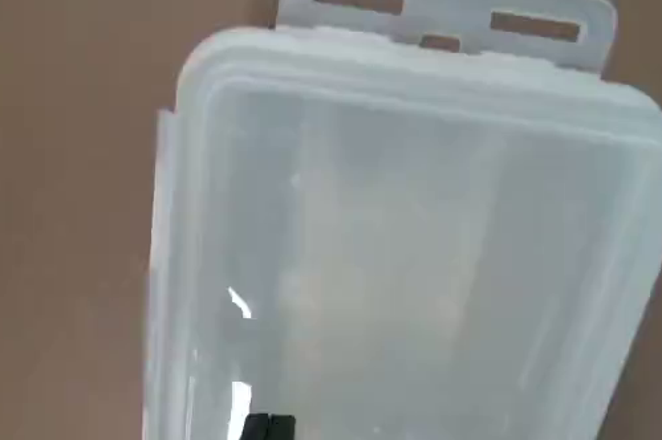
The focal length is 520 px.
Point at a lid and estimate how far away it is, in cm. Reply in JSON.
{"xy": [410, 240], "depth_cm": 27.2}
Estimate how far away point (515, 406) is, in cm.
27.3
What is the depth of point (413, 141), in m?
0.26
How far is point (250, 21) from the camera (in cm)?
24.8
